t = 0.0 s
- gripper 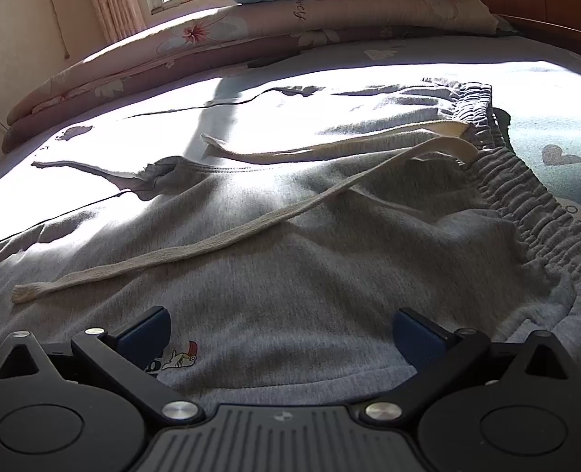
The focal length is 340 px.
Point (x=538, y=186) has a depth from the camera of 157 millimeters.
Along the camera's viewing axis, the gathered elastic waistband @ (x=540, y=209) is 148 millimeters out.
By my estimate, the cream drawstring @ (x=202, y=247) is 208 millimeters from the camera.
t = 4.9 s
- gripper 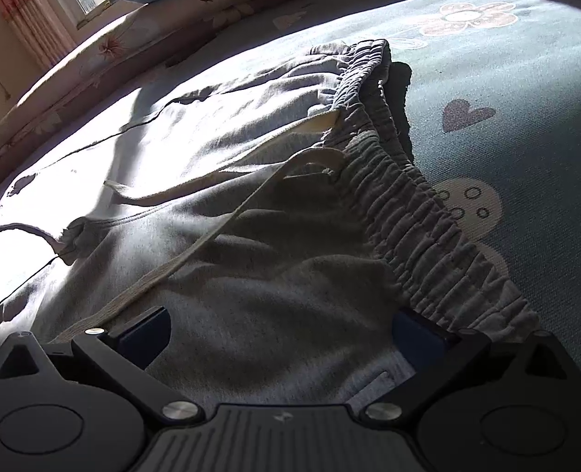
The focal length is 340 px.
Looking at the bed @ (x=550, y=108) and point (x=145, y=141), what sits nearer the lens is the bed @ (x=550, y=108).
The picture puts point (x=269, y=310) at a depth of 160 millimeters.
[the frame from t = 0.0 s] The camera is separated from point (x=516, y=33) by 727 millimeters.
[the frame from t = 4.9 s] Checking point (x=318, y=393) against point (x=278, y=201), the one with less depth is point (x=318, y=393).
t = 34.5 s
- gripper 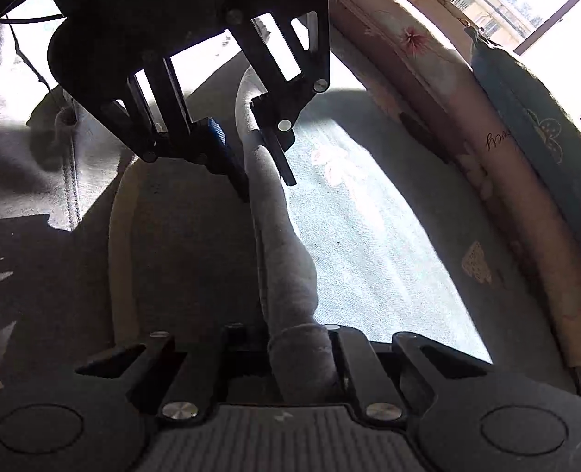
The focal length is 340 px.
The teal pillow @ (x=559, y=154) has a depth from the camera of 562 millimeters.
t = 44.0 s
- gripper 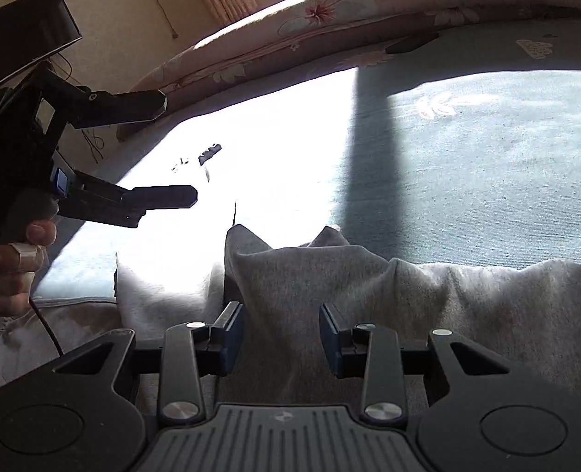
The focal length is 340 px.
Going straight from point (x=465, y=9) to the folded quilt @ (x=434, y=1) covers 87 millimeters.
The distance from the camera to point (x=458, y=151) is 310 millimeters.
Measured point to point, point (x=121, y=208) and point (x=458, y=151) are 308 millimeters apart.
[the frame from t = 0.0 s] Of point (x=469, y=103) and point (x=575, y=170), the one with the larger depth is point (x=469, y=103).
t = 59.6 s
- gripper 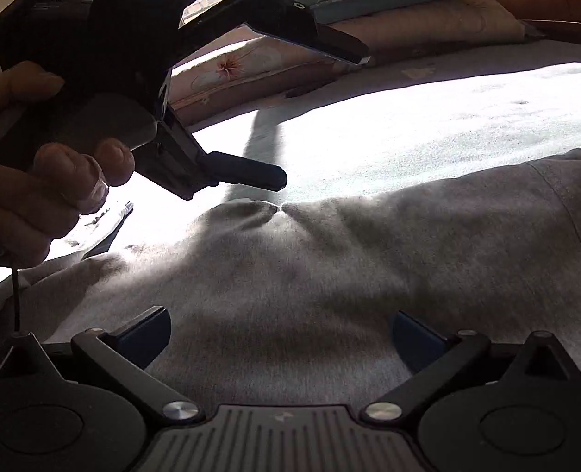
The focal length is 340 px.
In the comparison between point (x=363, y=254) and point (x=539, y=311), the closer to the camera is point (x=539, y=311).
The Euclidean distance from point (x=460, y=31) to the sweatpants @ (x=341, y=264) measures 914 millimeters.
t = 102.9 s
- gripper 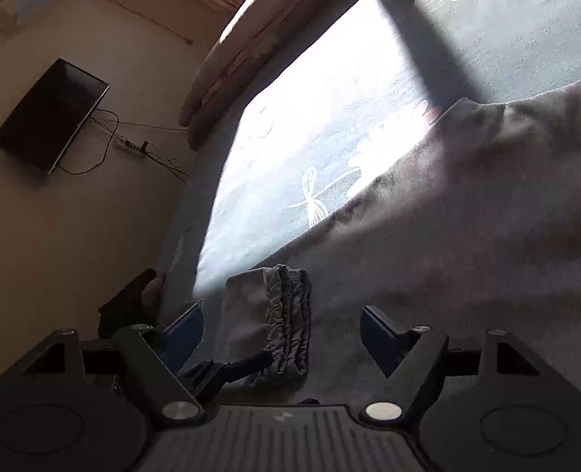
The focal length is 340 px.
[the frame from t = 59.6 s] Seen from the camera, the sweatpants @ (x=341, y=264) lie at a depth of 189 millimeters.
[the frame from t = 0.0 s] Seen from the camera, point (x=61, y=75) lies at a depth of 1011 millimeters.
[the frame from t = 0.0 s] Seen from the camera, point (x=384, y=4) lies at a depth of 775 millimeters.
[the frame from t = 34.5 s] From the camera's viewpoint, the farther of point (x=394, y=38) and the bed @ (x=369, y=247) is point (x=394, y=38).
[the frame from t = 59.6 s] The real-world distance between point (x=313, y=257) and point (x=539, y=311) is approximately 129 millimeters.
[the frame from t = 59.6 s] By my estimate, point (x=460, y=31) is 745 millimeters from the camera.
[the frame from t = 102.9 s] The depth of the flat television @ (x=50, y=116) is 1473 millimeters.
